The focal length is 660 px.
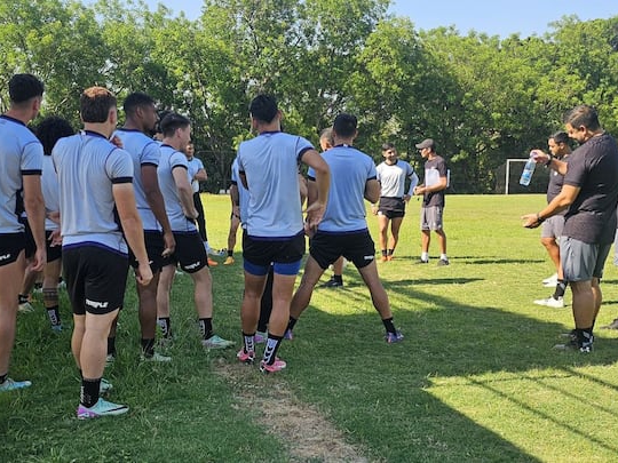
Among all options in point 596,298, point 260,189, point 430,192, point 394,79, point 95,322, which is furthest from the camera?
point 394,79

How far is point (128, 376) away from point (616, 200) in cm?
415

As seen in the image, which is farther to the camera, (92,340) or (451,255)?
(451,255)

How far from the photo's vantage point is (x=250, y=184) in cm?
482

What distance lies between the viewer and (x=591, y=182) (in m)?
5.52

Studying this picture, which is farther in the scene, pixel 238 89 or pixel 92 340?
pixel 238 89

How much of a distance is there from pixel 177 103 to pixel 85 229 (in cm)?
4023

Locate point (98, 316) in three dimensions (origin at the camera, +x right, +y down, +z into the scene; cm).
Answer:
(-122, 49, 375)

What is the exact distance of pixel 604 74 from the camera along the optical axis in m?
54.3

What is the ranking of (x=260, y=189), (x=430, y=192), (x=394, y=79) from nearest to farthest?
(x=260, y=189), (x=430, y=192), (x=394, y=79)

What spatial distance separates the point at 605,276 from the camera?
9.59m

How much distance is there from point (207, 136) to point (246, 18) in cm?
900

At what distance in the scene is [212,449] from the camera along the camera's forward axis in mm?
3504

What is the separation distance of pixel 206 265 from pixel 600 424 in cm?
309

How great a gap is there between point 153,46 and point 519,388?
4248 cm

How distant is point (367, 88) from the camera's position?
44.9 meters

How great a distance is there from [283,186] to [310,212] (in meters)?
0.34

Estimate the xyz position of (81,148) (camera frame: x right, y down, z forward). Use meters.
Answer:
(-1.31, -0.48, 3.72)

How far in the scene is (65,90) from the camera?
3820cm

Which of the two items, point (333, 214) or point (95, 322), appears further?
point (333, 214)

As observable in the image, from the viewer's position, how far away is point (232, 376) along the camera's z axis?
4.82 meters

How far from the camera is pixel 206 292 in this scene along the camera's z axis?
550 centimetres

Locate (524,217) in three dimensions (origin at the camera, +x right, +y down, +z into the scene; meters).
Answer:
(1.82, -0.12, 5.74)
